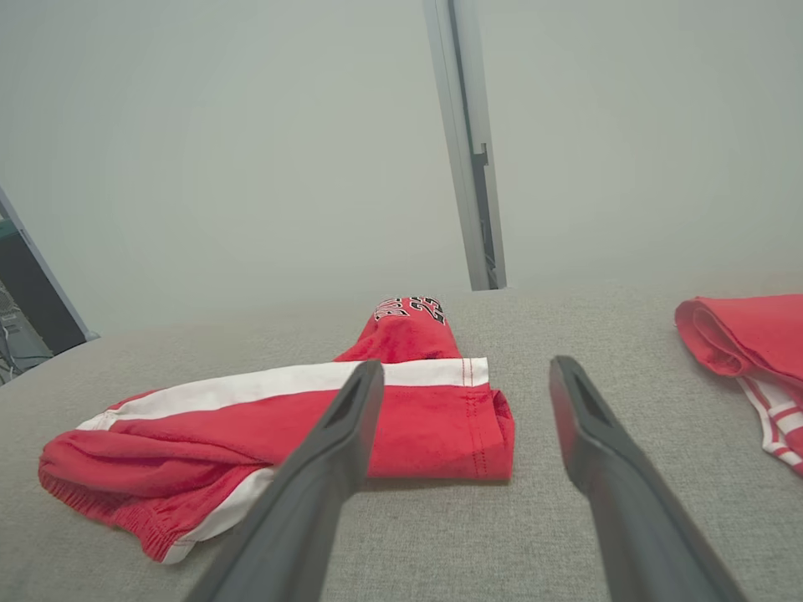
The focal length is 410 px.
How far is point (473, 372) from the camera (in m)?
0.264
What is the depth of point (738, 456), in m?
0.220
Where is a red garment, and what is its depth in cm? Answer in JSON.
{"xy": [161, 466], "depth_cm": 22.9}
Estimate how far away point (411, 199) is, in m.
0.729
